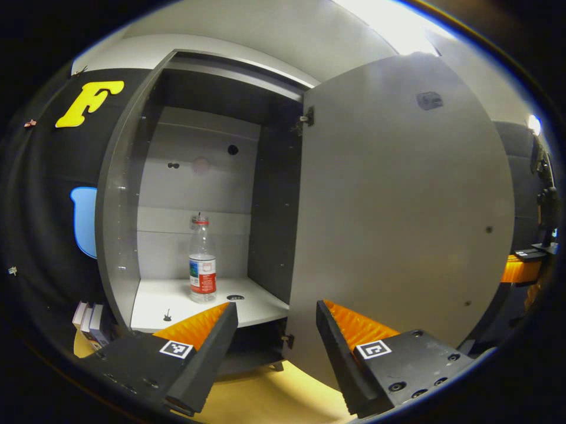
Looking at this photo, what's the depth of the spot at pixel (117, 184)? 8.5 inches
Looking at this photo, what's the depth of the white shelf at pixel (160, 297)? 14.0 inches
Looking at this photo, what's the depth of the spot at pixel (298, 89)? 15.0 inches
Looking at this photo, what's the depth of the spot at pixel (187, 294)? 16.5 inches
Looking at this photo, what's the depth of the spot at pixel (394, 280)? 8.0 inches
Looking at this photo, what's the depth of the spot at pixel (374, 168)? 9.7 inches
